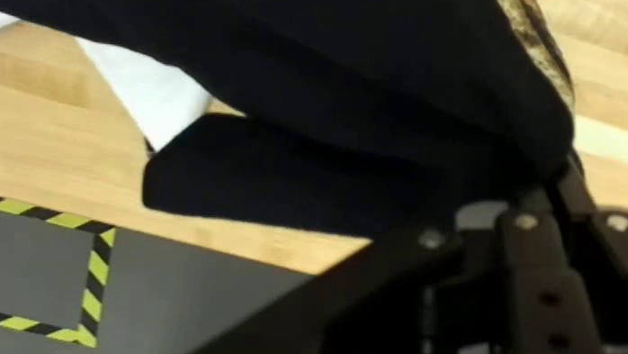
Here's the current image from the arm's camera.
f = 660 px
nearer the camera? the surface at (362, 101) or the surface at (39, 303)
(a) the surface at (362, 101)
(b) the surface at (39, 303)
a
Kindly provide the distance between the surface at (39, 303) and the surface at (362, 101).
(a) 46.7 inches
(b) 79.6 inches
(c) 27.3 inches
b
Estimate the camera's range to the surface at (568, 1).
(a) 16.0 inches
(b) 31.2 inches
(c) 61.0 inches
a
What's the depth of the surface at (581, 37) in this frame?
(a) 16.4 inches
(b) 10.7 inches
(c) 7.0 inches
a
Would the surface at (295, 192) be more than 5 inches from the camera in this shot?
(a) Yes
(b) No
a
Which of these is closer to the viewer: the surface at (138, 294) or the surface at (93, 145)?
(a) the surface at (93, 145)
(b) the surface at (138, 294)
a
